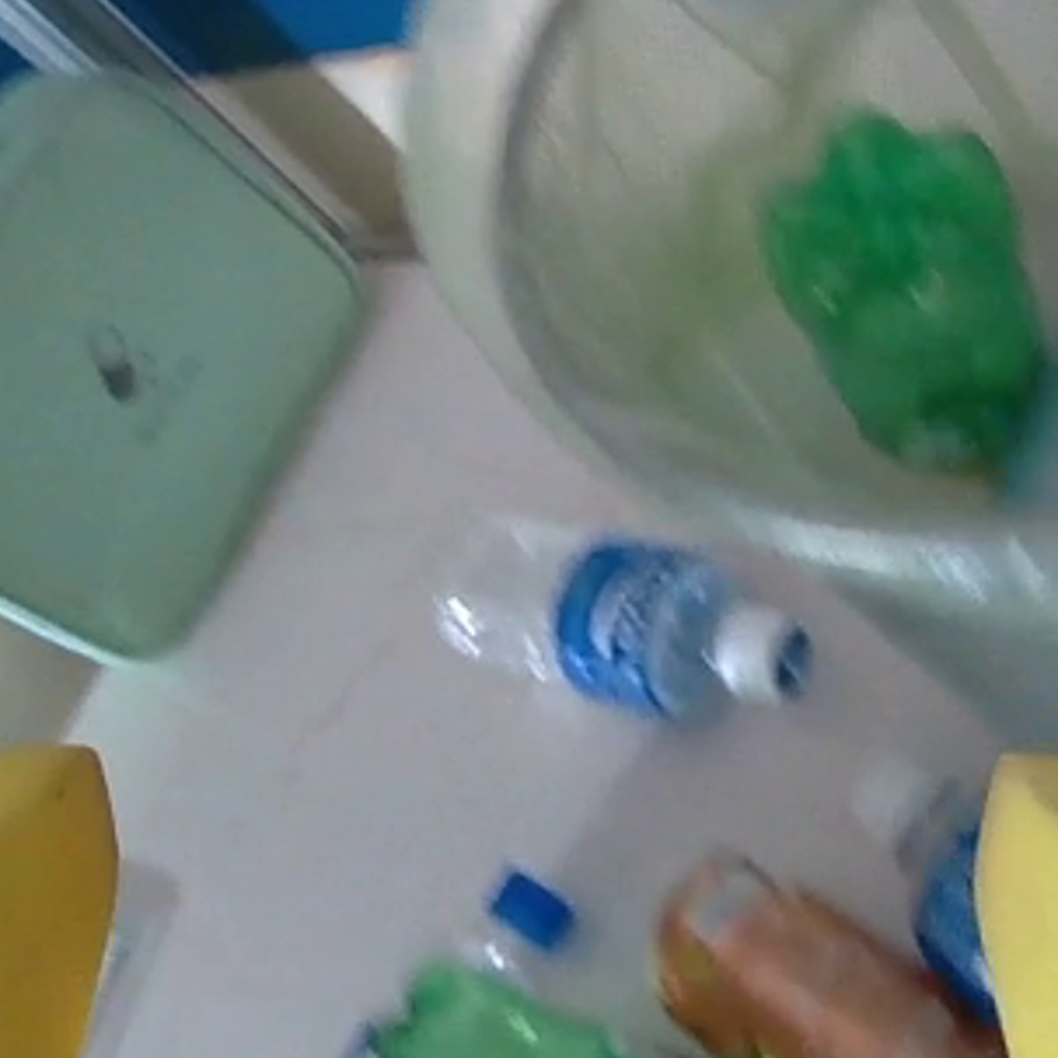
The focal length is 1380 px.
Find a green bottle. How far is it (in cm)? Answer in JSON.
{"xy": [913, 277], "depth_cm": 32.9}
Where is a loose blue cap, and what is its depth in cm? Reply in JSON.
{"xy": [532, 906], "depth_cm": 49.0}
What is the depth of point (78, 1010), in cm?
9.0
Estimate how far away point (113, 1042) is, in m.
0.608
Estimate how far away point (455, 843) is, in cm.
56.5
